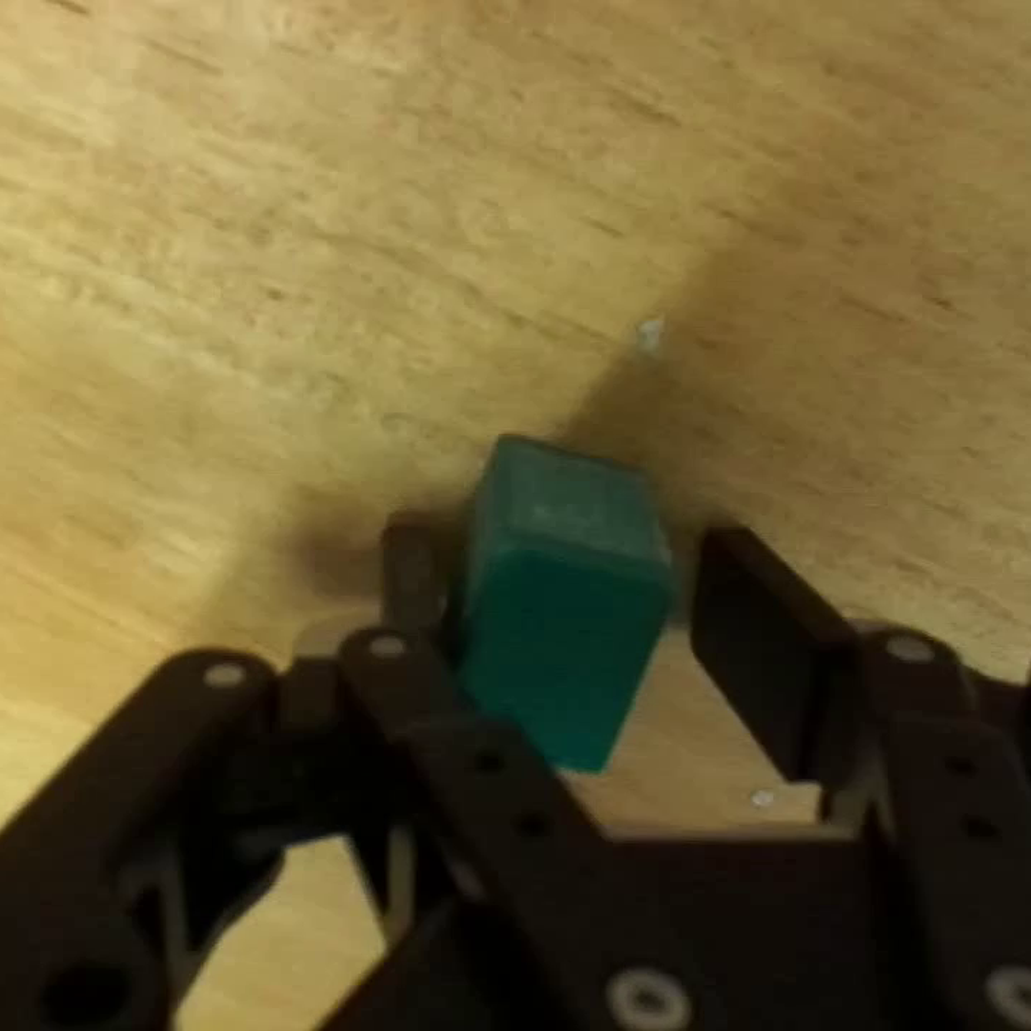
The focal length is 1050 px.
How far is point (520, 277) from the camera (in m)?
0.15
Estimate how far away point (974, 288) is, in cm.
14.8
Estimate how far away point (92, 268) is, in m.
0.16
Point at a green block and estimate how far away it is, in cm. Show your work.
Pixel: (572, 582)
Edges: (466, 580), (659, 635)
Apparent size = sqrt((659 - 466)^2 + (635 - 580)^2) = 201 px
Real size: about 2.8 cm
Depth = focal length * real size / apparent size = 1050 * 2.8 / 201 = 14.6 cm
